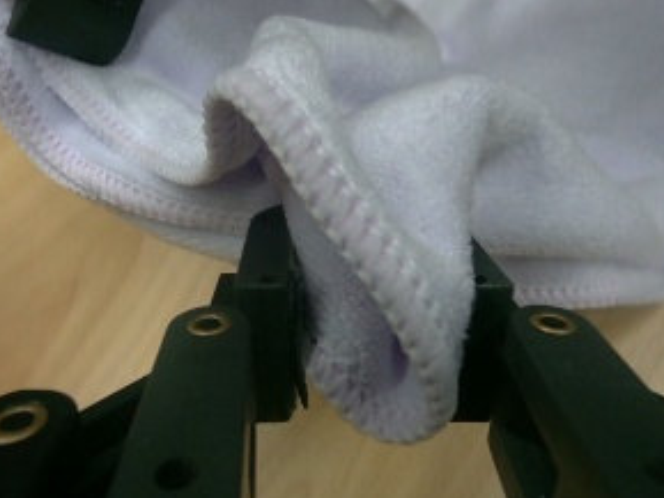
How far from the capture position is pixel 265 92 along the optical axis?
74 millimetres

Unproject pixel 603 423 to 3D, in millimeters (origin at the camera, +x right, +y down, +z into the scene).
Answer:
(30, 19, 55)

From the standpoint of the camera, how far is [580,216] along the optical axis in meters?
0.106

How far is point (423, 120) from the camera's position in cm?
8.6

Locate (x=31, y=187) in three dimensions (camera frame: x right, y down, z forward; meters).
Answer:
(-0.150, -0.031, 0.242)

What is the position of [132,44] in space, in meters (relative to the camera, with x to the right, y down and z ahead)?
(-0.044, -0.045, 0.109)

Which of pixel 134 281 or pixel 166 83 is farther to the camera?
pixel 134 281

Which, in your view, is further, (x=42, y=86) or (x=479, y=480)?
(x=479, y=480)

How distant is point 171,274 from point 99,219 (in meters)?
0.051

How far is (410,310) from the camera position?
0.072m

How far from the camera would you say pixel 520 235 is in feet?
0.344

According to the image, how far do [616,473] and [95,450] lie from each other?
0.196ft

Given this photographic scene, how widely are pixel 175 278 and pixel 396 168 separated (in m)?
0.146

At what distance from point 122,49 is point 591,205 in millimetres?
106

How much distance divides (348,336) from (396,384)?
1.1 centimetres

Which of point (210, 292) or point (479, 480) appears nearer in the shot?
point (479, 480)

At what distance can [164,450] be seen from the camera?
0.051 meters

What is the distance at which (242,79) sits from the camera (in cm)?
7.5

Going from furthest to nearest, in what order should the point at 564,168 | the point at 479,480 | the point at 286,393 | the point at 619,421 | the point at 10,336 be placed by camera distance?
1. the point at 10,336
2. the point at 479,480
3. the point at 564,168
4. the point at 286,393
5. the point at 619,421

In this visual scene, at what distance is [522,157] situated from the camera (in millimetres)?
101

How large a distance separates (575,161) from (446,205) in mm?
38

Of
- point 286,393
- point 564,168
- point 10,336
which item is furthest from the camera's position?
point 10,336

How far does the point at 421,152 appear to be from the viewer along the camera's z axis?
84 mm
